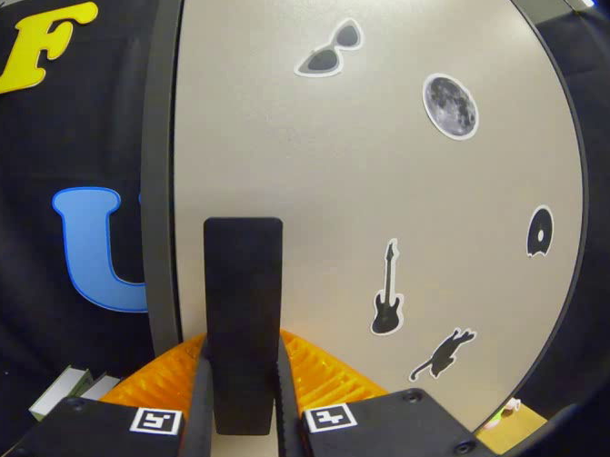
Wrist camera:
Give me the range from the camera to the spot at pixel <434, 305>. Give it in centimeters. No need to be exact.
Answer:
18cm
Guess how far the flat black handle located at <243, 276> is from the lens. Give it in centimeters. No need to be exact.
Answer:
11cm
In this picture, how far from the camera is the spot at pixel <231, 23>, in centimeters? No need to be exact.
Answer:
13cm
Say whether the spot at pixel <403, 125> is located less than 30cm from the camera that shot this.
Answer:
yes
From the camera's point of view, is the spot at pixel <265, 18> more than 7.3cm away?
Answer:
yes
